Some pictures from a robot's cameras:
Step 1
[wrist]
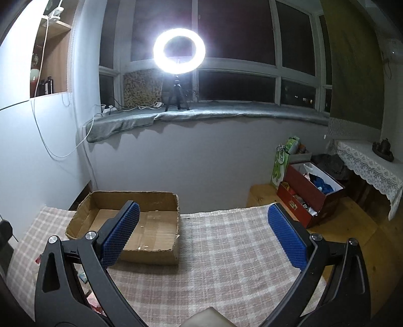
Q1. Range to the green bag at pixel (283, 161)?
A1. Approximately 30.0 in.

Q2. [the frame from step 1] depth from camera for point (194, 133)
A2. Approximately 28.3 in.

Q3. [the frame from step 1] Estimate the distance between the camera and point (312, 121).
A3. Approximately 30.3 in.

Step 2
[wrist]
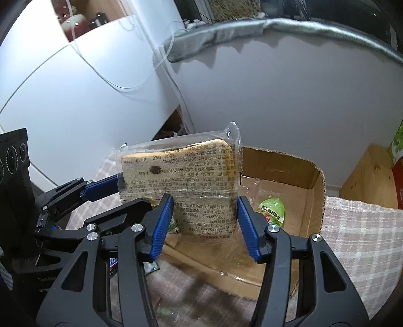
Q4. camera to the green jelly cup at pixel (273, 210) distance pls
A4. Approximately 6.8 in.

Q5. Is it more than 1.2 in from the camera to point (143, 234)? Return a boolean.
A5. True

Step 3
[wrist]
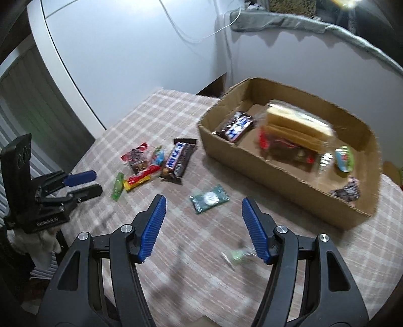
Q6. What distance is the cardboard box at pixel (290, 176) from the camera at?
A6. Approximately 5.1 in.

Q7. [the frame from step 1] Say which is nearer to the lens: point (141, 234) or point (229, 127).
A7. Point (141, 234).

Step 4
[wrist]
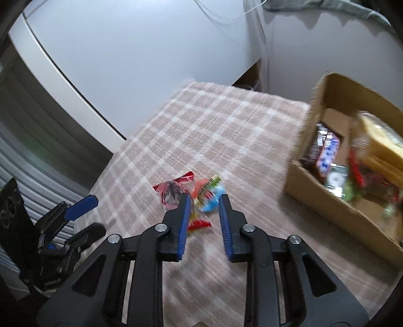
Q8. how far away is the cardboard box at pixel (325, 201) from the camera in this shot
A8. Approximately 3.4 in.

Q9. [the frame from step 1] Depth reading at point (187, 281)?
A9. Approximately 8.4 in.

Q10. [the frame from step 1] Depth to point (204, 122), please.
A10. Approximately 27.8 in.

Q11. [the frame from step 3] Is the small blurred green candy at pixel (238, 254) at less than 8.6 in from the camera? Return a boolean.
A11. True

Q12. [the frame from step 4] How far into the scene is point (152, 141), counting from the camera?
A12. Approximately 10.4 in.

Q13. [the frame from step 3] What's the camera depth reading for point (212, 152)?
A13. Approximately 8.6 in.

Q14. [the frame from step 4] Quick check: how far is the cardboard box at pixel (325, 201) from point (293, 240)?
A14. Approximately 2.0 in.

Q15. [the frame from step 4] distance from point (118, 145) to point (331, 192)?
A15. Approximately 13.7 in.

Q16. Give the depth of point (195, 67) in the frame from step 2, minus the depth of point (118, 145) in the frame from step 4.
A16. 9.4 in.

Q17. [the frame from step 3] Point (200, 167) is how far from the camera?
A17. Approximately 9.1 in.

